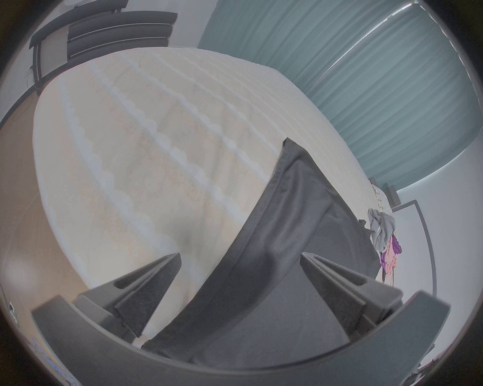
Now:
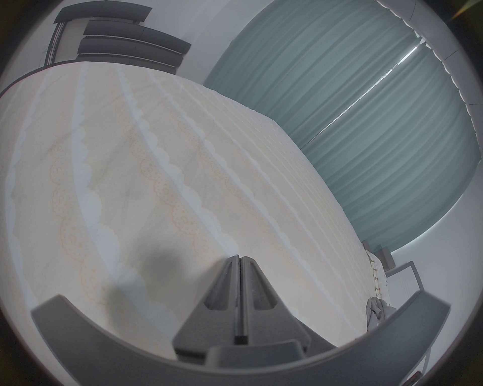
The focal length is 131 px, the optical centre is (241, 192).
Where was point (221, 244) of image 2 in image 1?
[270, 123]
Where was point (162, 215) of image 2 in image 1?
[250, 111]
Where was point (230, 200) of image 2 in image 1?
[268, 111]
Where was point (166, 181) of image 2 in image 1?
[245, 102]
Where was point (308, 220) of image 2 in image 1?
[308, 131]
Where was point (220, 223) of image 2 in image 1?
[267, 117]
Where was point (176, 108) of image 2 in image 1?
[225, 73]
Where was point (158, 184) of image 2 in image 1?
[244, 102]
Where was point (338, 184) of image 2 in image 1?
[342, 124]
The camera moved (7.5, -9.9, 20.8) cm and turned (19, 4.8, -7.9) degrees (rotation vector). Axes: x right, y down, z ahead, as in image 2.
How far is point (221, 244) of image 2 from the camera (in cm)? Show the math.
Same point in image 1: (270, 123)
Lens distortion: too large to triangulate
Depth by eye ≈ 11.0 cm
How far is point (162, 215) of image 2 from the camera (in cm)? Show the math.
Same point in image 1: (250, 111)
Lens distortion: too large to triangulate
Depth by eye ≈ 9.1 cm
